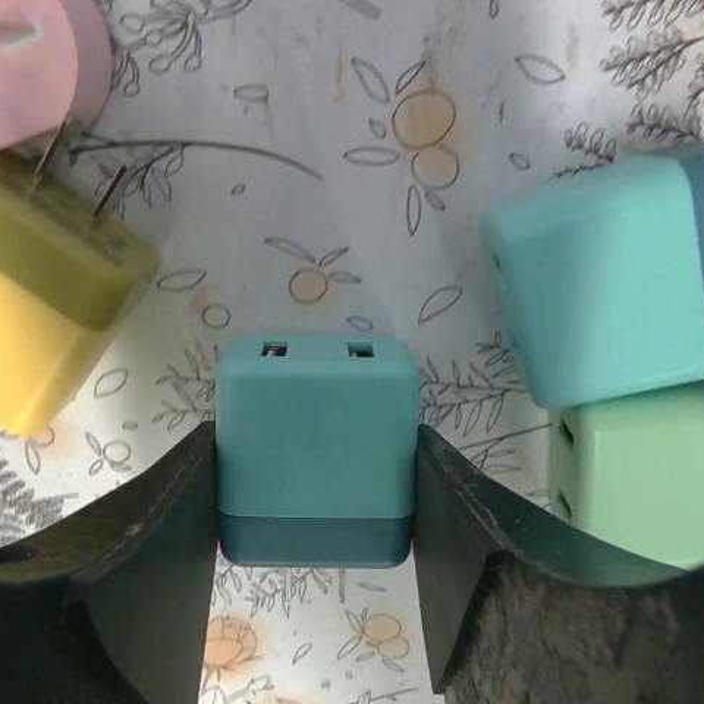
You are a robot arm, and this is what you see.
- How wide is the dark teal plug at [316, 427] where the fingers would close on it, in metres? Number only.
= 0.040
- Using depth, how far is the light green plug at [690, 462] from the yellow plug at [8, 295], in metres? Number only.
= 0.134
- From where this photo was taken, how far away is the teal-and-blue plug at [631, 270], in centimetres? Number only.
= 10.8
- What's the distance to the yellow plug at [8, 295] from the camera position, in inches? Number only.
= 4.7
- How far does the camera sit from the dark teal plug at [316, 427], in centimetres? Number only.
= 12.4
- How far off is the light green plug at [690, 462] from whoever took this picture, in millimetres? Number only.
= 122
